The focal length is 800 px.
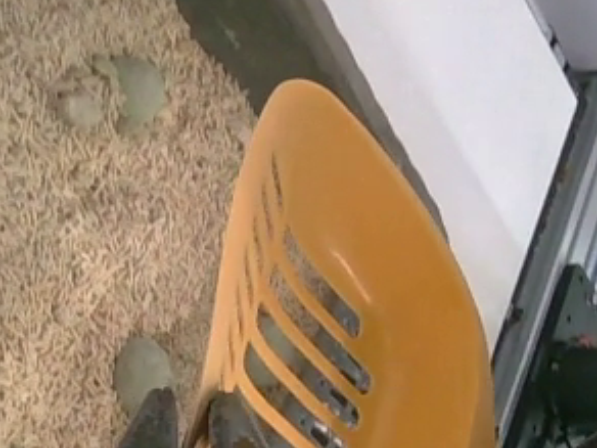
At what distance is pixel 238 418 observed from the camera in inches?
4.84

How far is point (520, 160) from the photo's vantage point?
63.7 centimetres

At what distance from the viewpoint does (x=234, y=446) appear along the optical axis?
109 millimetres

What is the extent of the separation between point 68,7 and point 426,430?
216 millimetres

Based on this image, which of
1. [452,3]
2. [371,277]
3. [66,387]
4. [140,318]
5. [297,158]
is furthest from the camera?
[452,3]

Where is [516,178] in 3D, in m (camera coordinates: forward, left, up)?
(0.630, -0.163, 0.032)

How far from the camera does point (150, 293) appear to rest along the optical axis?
13.44 inches

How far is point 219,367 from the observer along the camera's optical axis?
14.6cm

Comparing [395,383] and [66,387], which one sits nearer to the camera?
[395,383]

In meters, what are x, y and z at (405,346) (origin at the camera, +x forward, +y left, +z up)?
(0.216, -0.029, -0.033)

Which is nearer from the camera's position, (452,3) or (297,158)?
(297,158)

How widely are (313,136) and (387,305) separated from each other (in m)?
0.053

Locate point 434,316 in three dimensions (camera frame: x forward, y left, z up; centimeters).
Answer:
(21.5, -3.6, -2.5)

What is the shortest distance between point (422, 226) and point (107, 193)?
6.60 inches

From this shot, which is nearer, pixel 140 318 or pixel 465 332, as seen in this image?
pixel 465 332

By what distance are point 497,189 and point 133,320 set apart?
35.2cm

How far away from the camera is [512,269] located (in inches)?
24.25

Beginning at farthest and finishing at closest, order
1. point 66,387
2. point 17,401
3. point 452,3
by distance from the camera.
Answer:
point 452,3 > point 66,387 > point 17,401

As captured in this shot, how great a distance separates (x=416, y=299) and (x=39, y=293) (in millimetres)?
156

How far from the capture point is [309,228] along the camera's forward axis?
192mm

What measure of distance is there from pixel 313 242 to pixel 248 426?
0.079 meters

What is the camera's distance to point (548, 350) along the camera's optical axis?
627 mm

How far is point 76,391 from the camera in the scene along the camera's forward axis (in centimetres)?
31.2
